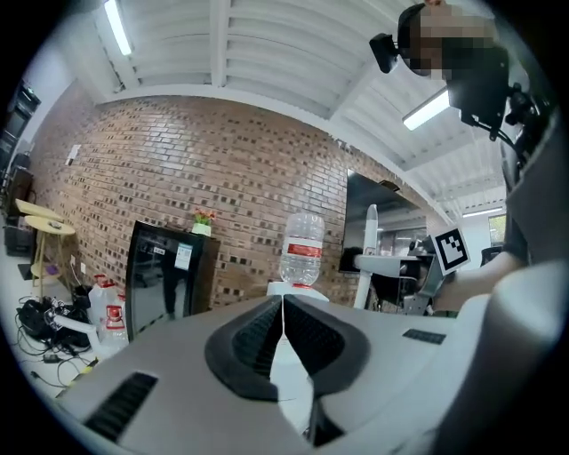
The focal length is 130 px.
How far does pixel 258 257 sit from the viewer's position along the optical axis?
1.06 m

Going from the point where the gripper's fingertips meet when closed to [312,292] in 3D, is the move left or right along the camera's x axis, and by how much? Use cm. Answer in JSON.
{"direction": "right", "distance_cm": 15.5}

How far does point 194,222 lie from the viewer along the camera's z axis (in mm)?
940

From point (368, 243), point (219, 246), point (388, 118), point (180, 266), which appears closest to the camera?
point (368, 243)

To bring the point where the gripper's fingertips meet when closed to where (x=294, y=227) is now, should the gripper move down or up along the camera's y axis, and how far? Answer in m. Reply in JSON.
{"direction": "up", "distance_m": 0.044}

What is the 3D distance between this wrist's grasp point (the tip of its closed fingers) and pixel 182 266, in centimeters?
64.9

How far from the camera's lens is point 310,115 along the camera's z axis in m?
1.45

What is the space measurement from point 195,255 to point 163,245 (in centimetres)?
17.4

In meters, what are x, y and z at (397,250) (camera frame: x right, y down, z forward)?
(1.000, 0.216, 1.011)

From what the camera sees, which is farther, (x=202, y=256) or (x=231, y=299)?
(x=231, y=299)

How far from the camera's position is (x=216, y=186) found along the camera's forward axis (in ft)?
3.36

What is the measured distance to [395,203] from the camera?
1.07 metres

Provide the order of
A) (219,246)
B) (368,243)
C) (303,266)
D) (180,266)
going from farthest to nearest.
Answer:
(219,246) → (303,266) → (180,266) → (368,243)

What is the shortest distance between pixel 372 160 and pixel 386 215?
1.21m

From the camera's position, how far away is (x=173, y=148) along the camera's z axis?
3.054 ft

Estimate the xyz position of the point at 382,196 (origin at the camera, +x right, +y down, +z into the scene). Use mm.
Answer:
(828, -258, 1015)

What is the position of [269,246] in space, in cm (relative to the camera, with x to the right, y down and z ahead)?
(-14.6, 16.8, 110.1)

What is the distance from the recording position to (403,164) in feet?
6.95

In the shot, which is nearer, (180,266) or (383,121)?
(180,266)

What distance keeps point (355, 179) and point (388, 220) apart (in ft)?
1.58

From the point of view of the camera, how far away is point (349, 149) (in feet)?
5.14

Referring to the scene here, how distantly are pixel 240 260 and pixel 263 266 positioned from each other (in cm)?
19.2

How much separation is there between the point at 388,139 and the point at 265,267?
2.70 m

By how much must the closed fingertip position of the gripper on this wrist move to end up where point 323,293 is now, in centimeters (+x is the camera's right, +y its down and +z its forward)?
(33.7, 60.0, 109.0)

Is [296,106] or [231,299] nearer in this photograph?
[231,299]

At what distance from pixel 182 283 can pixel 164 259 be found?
0.14 meters

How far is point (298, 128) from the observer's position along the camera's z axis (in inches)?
53.25
